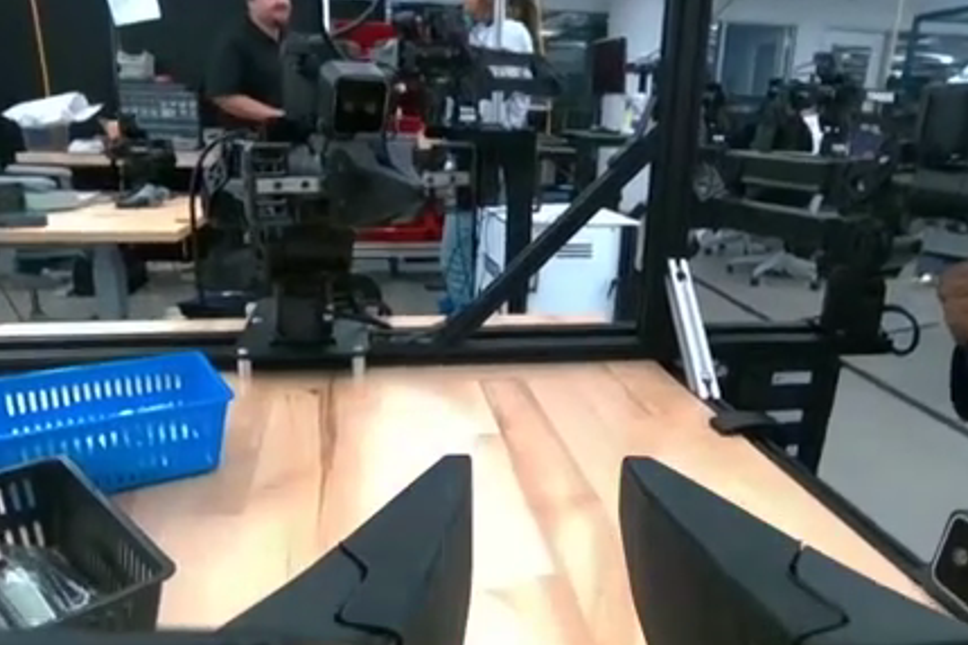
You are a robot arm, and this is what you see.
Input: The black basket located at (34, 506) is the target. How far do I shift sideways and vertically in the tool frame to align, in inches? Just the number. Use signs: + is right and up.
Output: (-10, -6)
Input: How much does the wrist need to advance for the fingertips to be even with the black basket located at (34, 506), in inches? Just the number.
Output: 10
